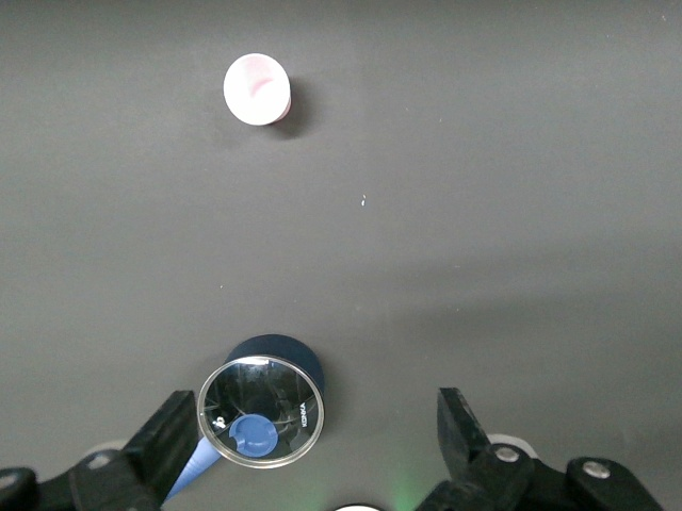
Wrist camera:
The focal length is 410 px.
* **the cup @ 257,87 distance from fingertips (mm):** 445
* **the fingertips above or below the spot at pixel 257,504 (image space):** above
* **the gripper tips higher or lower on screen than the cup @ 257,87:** lower
